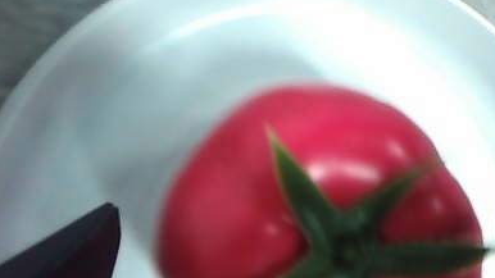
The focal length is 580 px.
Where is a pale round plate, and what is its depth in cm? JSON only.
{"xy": [104, 119], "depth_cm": 17.6}
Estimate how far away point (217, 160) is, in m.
0.129
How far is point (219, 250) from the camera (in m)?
0.122
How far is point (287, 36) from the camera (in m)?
0.192
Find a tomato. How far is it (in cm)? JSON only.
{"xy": [321, 251], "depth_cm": 11.5}
